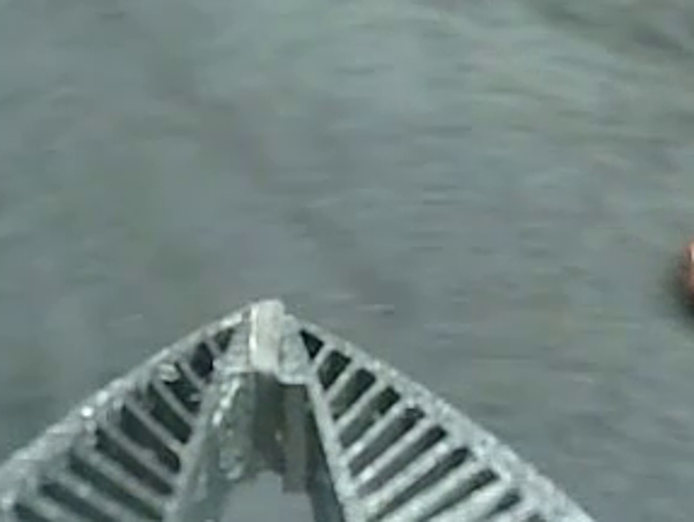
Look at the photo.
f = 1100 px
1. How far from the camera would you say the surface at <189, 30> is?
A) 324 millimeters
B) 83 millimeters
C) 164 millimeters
C
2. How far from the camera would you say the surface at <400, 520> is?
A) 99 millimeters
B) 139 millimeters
A
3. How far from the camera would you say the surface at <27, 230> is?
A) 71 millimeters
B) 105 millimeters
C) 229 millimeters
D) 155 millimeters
D
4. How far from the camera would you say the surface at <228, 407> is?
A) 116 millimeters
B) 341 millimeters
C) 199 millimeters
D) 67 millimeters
A
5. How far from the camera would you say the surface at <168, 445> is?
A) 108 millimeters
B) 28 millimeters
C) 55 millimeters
A
